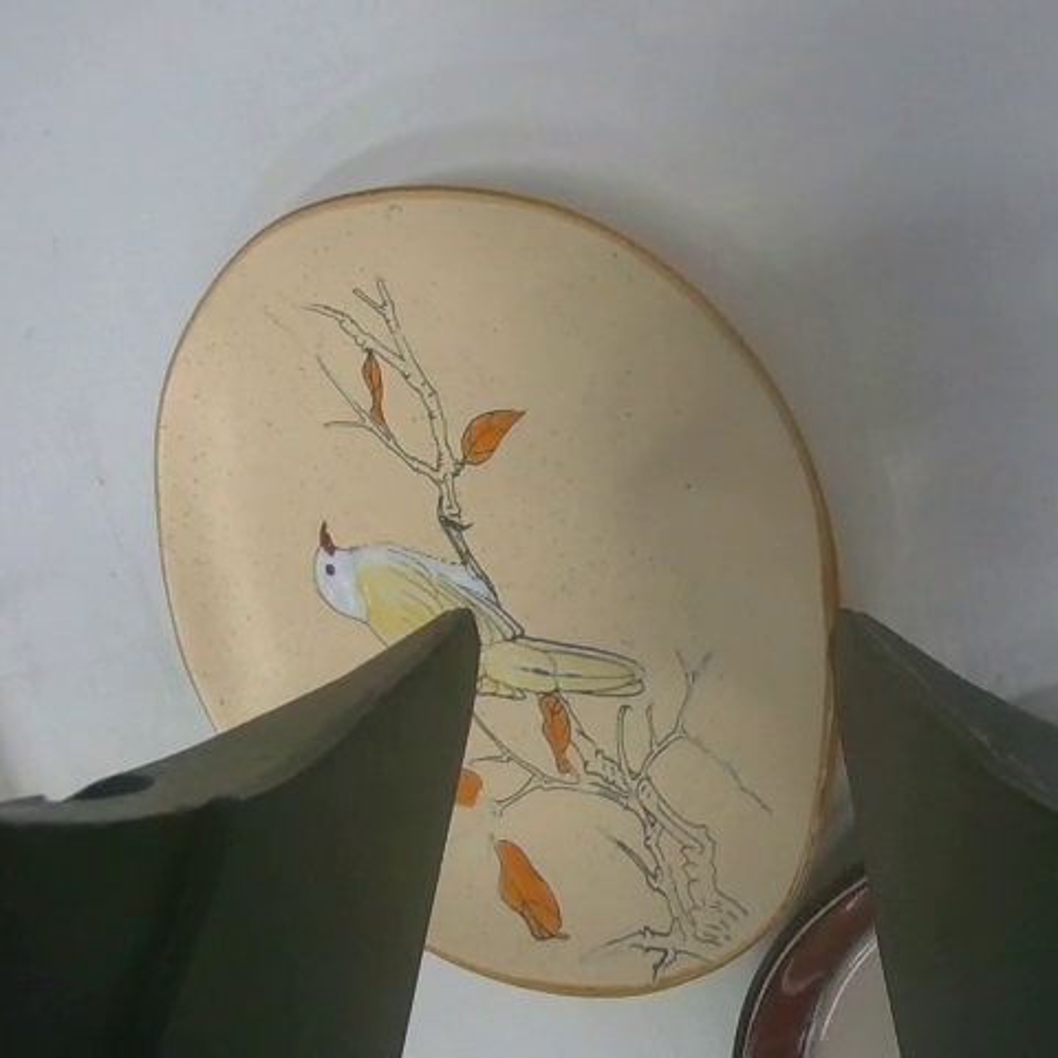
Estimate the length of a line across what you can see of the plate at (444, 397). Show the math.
Physical size ≈ 20.3 cm
Edges: (495, 195), (495, 975)
Apparent size = 975 - 195 = 780 px
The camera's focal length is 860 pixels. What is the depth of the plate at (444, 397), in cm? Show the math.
Depth = focal length · physical size / apparent size = 860 · 20.3 / 780 = 22.4 cm
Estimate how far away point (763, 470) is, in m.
0.18
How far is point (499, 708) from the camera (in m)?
0.24
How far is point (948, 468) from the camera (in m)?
0.17
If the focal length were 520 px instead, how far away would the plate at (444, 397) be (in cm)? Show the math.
Depth = focal length · physical size / apparent size = 520 · 20.3 / 780 = 13.5 cm
